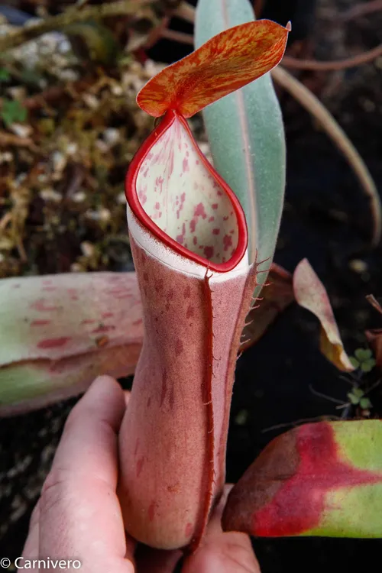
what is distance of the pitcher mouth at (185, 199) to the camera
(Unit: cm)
20.9 cm.
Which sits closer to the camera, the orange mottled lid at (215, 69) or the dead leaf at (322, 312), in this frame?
The orange mottled lid.
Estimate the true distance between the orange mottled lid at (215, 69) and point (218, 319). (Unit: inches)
2.4 in.
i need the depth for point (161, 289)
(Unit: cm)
18.5 cm.
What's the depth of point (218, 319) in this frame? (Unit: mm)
189 mm.
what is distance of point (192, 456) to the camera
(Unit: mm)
209 mm.
